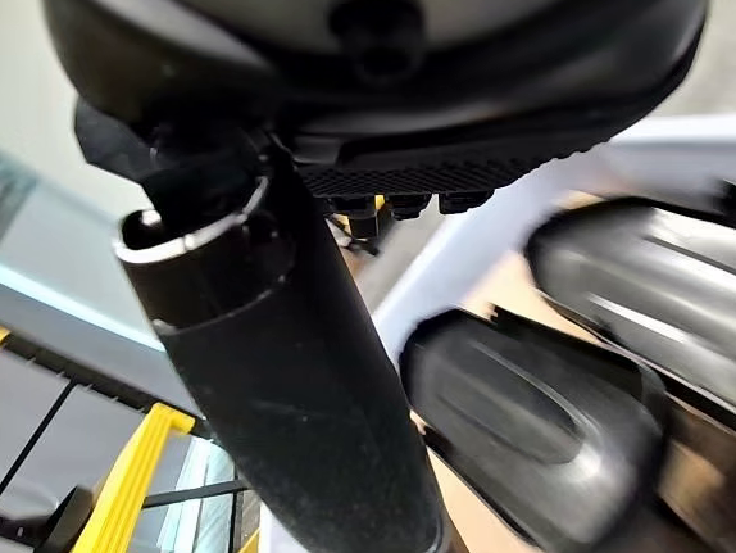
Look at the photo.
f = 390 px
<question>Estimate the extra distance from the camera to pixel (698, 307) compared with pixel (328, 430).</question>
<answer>About 16.7 cm.</answer>
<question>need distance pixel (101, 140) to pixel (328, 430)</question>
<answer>About 5.7 cm.</answer>
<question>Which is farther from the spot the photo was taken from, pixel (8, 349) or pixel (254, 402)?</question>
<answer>Pixel (8, 349).</answer>
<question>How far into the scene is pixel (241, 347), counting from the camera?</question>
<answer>About 6.0 cm.</answer>
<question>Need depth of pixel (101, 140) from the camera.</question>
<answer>About 5.5 cm.</answer>
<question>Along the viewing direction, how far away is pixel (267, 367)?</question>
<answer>About 6.1 cm.</answer>
